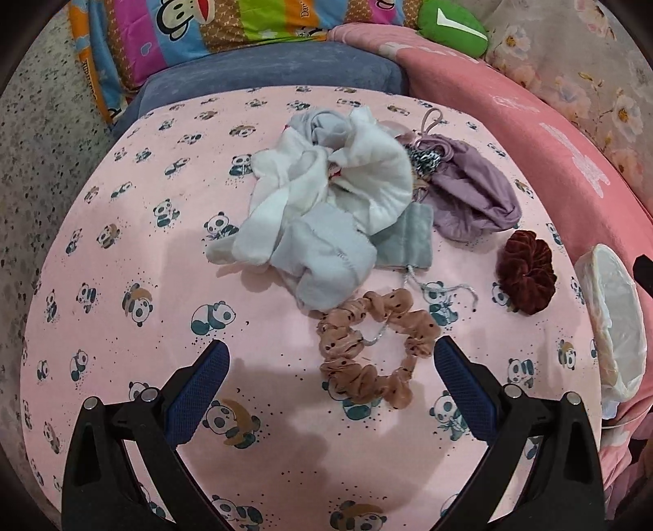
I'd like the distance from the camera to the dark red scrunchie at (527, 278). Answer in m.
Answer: 0.163 meters
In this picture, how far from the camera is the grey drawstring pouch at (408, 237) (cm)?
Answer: 18.4 centimeters
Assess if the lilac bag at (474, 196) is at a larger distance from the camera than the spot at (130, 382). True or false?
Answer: true
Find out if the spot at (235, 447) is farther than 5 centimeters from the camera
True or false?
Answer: true
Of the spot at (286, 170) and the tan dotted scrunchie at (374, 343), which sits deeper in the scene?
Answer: the spot at (286, 170)
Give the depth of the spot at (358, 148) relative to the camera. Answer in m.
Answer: 0.131 meters
